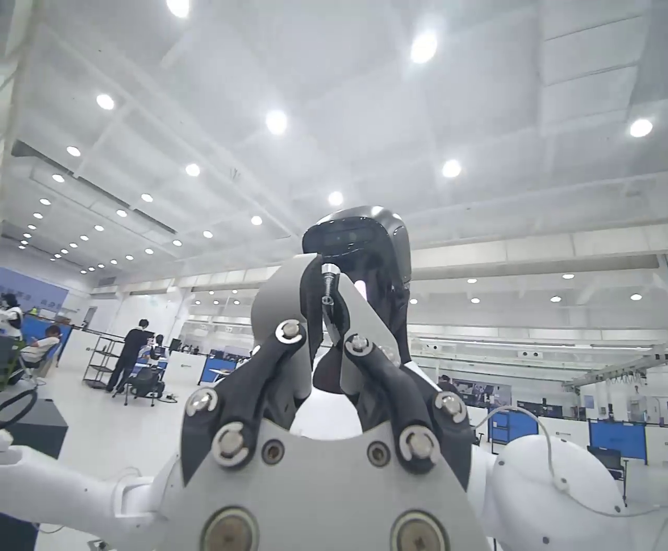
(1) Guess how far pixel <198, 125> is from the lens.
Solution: 3452 mm
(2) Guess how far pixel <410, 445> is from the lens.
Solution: 60 mm
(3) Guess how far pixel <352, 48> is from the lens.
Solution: 2515 mm
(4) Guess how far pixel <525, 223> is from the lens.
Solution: 4096 mm
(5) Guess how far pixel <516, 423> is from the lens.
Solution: 4211 mm
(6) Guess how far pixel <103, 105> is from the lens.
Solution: 3295 mm
